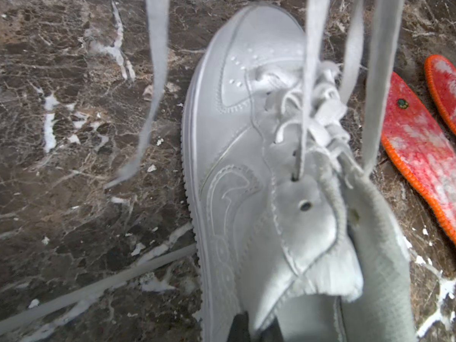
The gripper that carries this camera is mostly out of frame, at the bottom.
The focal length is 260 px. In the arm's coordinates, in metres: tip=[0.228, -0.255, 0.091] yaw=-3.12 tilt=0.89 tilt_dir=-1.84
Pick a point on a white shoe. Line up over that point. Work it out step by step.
White shoe: pixel (238, 146)
Where the gripper would land: (208, 308)
Gap right in the picture ≈ 0.000 m
Gap up in the picture ≈ 0.078 m
Picture right, in the arm's axes = (cos(yaw), sin(yaw)) = (cos(-3.12), sin(-3.12)) = (-1.000, -0.022)
Picture up, in the arm's axes = (-sin(yaw), cos(yaw)) = (0.022, -1.000)
Move = gap right * picture right + gap up * picture up = 0.000 * (-1.000, -0.022) + 0.078 * (0.022, -1.000) = (0.002, -0.078) m
Goal = tip + move = (0.228, -0.255) + (0.002, -0.078) = (0.230, -0.333) m
Length of the move = sqrt(0.002^2 + (-0.078)^2) = 0.078 m
Lined up before moving (within 0.02 m)? 0.078 >= 0.02, so no
